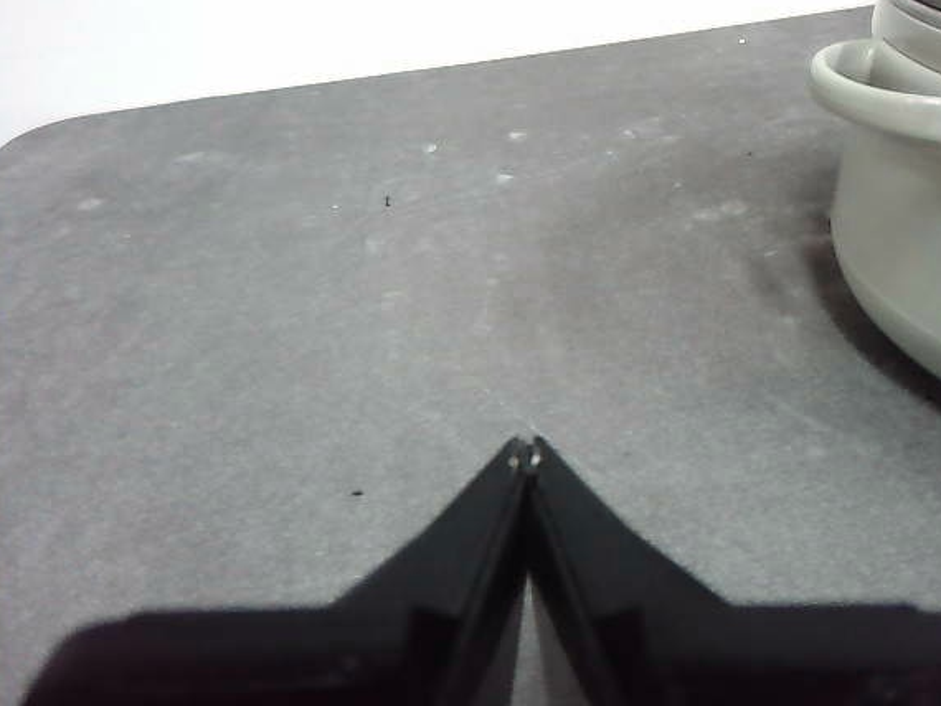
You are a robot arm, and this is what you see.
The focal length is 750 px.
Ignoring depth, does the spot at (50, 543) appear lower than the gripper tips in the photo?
Yes.
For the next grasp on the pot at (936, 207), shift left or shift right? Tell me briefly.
Should be right.
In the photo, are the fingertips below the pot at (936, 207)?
Yes.
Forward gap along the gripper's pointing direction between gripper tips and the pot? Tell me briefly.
Close to 12.4 cm.
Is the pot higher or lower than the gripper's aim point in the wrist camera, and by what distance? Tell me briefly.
Around 1.8 cm up, I think.
